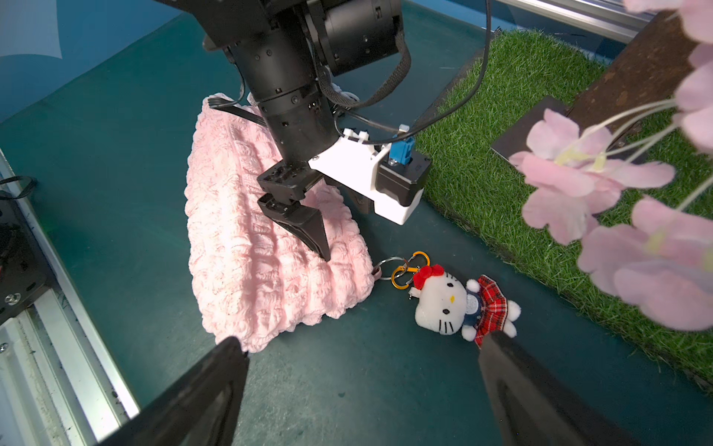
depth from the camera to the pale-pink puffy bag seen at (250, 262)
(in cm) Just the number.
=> 23.8
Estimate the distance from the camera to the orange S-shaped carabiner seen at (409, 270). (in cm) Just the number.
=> 29.6
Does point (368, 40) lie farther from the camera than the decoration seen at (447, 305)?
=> No
